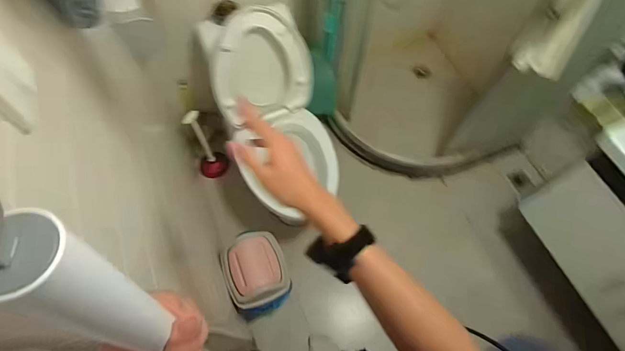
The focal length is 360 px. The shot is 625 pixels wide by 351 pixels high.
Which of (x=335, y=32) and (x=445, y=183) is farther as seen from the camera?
(x=445, y=183)

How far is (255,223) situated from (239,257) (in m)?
0.317

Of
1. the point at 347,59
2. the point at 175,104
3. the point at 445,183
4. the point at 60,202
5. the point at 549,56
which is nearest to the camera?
the point at 60,202

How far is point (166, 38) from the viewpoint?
124.5 centimetres

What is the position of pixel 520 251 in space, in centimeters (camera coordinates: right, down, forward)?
(84.8, 30.9, 146.0)

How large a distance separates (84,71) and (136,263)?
33.2 cm

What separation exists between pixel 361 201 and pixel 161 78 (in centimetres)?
112.4

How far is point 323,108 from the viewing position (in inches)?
69.91

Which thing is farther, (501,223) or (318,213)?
(501,223)

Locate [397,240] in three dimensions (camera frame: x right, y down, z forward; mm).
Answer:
(446, 343, 1883)

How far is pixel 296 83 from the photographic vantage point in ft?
4.623

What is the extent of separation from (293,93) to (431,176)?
790 millimetres

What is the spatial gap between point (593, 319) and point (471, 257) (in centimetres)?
48.0

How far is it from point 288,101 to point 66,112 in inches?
41.30

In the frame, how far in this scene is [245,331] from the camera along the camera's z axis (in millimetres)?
1412

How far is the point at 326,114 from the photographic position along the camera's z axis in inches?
70.39

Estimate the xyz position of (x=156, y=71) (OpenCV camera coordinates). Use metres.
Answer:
(-0.552, -0.369, 1.267)

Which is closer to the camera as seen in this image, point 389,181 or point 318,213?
point 318,213

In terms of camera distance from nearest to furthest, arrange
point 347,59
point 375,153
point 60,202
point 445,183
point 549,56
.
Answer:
point 60,202 < point 549,56 < point 347,59 < point 445,183 < point 375,153

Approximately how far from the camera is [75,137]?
0.441m

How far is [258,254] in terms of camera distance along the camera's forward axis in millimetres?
1309

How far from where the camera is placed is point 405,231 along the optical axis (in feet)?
6.088

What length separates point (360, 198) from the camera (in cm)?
190.1
